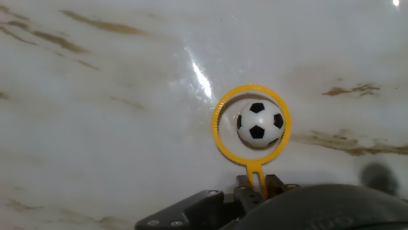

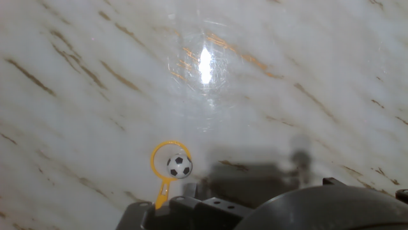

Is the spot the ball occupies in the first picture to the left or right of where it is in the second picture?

right

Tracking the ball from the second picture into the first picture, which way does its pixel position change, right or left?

right

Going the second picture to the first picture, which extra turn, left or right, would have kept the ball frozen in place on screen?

right

